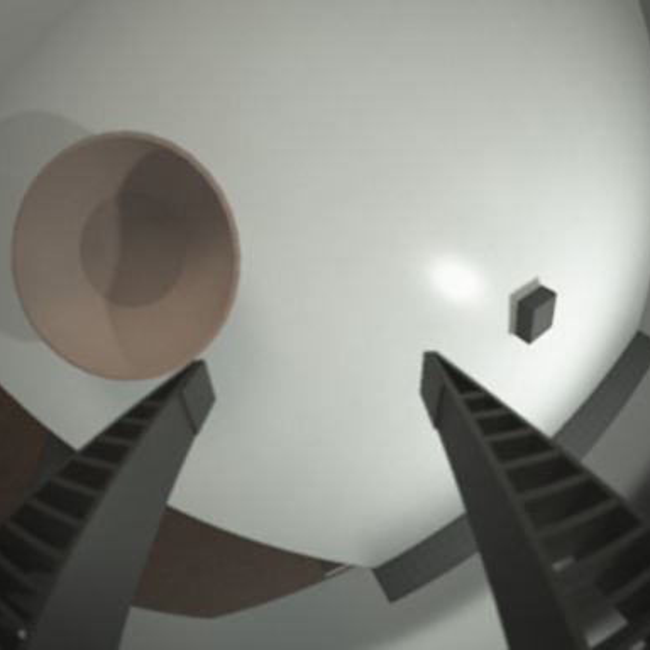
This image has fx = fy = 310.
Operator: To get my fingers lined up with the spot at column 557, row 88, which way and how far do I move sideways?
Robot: right by 24.2 centimeters
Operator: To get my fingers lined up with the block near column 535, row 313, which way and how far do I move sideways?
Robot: right by 22.8 centimeters
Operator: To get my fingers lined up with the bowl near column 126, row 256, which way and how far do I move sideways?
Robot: left by 11.8 centimeters
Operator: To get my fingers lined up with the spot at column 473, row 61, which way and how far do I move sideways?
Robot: right by 11.7 centimeters
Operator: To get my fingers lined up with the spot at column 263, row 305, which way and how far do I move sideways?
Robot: left by 4.2 centimeters
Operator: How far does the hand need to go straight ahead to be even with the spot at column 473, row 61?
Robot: approximately 14.8 centimeters
